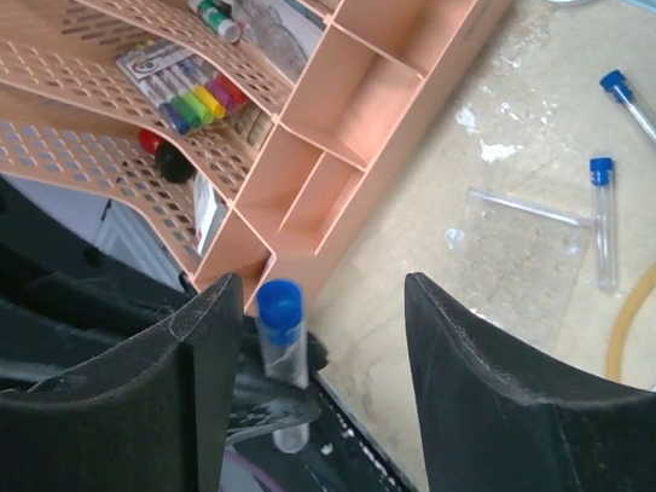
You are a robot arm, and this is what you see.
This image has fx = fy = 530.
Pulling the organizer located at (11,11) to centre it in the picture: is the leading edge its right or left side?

right

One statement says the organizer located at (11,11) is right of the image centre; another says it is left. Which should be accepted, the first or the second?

the second

